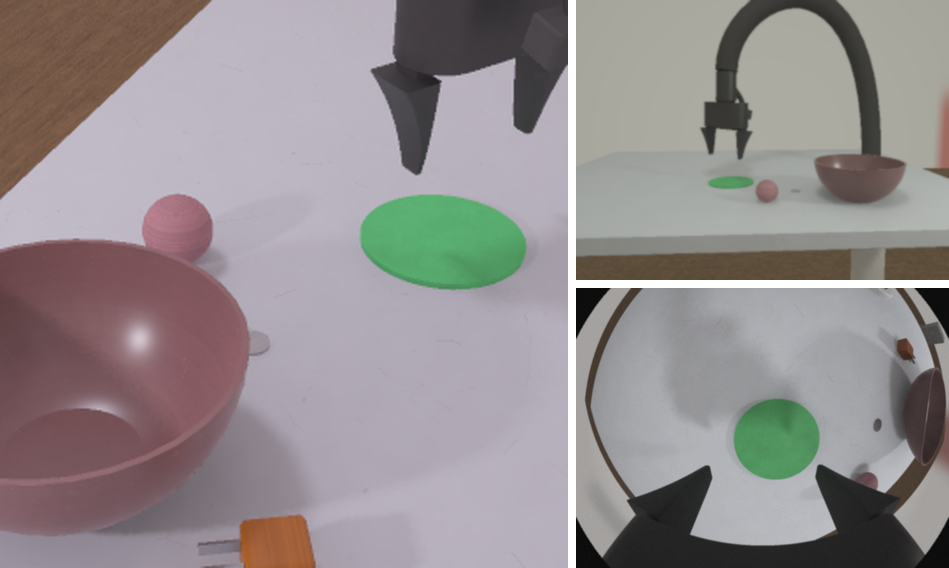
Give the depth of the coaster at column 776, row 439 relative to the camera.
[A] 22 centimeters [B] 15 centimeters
B
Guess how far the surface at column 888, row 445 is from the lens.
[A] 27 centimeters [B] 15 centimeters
B
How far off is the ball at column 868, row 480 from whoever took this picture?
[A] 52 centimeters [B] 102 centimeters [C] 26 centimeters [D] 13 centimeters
D
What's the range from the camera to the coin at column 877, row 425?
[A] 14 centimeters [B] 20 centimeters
A
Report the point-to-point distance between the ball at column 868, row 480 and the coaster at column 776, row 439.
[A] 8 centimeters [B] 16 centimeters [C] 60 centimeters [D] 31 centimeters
B
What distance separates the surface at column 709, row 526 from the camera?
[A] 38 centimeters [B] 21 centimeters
B
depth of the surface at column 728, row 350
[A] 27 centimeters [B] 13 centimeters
B
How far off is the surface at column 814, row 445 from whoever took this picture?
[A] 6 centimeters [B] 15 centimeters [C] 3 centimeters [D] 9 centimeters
B
